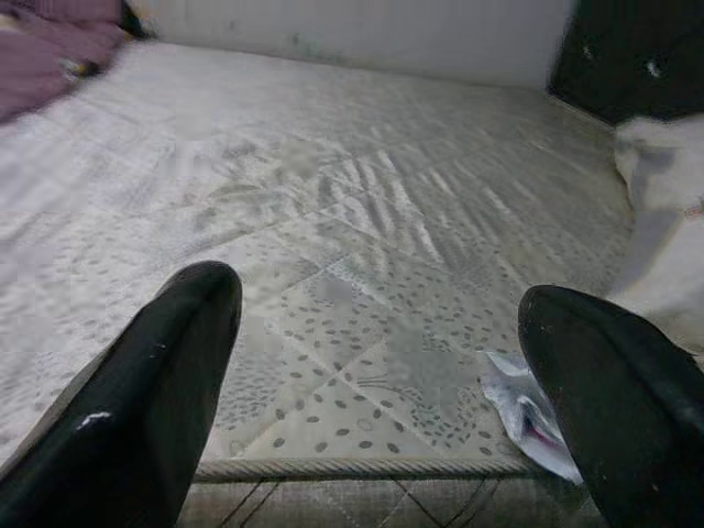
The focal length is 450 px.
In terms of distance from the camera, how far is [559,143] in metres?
0.983

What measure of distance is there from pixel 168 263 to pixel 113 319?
0.273 ft

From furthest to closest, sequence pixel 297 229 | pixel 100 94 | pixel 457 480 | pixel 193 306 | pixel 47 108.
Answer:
1. pixel 100 94
2. pixel 47 108
3. pixel 297 229
4. pixel 457 480
5. pixel 193 306

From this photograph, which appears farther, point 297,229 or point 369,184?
point 369,184

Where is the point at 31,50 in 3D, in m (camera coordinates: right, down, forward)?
(-0.620, -0.412, 0.858)

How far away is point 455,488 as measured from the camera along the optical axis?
275 mm

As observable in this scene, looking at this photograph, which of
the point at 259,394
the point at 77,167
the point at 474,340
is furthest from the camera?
the point at 77,167

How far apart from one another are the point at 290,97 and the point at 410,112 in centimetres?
26.9

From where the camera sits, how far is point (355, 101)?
3.312 ft

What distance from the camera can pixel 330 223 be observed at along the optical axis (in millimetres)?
522

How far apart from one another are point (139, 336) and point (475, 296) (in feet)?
1.322

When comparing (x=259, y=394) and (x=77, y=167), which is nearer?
(x=259, y=394)

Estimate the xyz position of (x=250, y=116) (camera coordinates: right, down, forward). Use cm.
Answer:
(-18.9, -26.9, 81.3)

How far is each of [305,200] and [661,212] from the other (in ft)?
1.401

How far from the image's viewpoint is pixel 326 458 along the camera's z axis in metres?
0.274

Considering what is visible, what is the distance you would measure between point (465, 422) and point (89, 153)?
573mm

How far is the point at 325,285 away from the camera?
419 millimetres

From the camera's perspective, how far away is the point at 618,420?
0.069 metres

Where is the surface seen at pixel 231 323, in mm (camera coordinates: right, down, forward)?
(-27, 13, 99)

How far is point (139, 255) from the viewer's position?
1.371ft

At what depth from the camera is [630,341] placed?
2.74 inches

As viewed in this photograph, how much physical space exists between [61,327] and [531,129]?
103.0 centimetres
